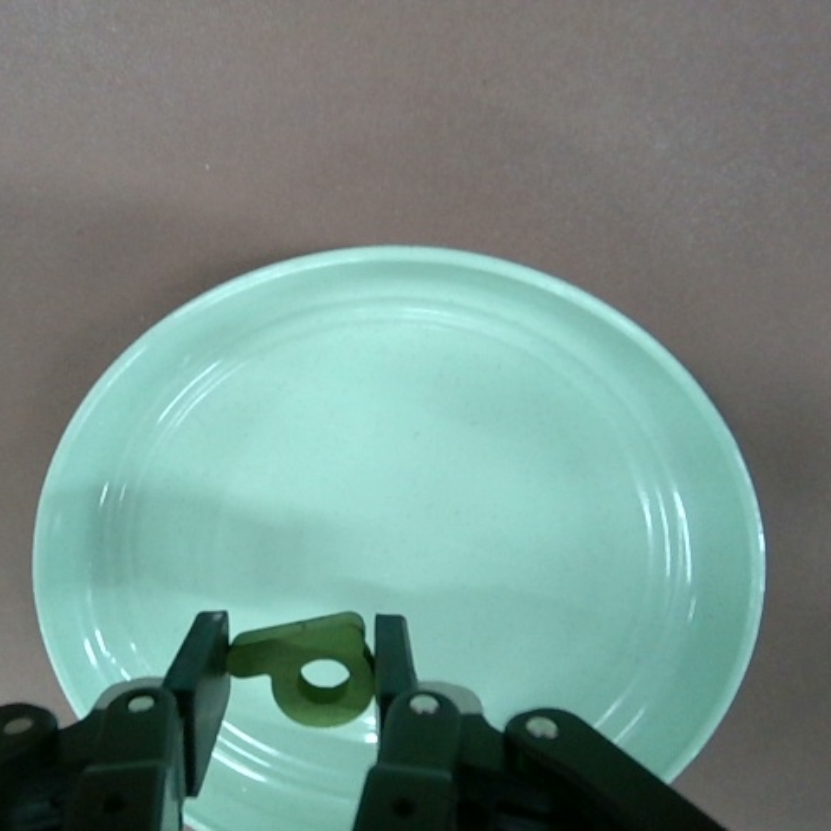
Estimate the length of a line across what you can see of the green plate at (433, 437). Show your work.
Real span ≈ 18.2 cm
Edge pixels: (54, 458), (761, 537)
Span in pixels = √((761 - 54)² + (537 - 458)²) = 711 px
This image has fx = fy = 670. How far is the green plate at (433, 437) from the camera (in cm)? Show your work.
Depth = focal length × real span / span in pixels = 670 × 18.2 / 711 = 17.2 cm
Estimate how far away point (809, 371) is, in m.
0.18
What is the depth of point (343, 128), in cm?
17.2
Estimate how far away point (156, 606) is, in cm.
20.9
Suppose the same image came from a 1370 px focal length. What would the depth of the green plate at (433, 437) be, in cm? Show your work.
Depth = focal length × real span / span in pixels = 1370 × 18.2 / 711 = 35.1 cm
